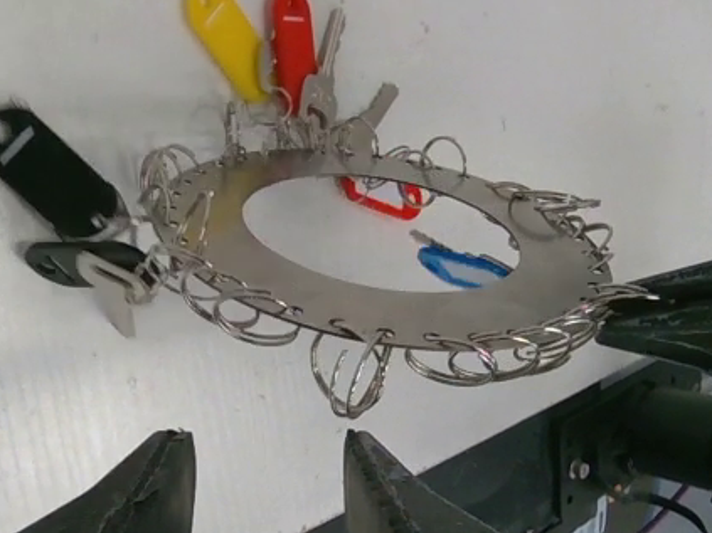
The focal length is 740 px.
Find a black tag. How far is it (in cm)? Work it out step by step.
Position in the image: (24, 152)
Endpoints: (23, 197), (70, 147)
Span in the image = √((70 - 23)² + (197 - 147)²) = 69 px
Physical span ≈ 2.3 cm
Depth = focal length × physical span / span in the image = 740 × 2.3 / 69 = 24.7 cm
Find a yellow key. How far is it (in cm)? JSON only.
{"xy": [221, 26], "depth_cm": 27.7}
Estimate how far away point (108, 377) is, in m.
0.27
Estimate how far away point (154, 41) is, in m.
0.27
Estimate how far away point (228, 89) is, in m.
0.29
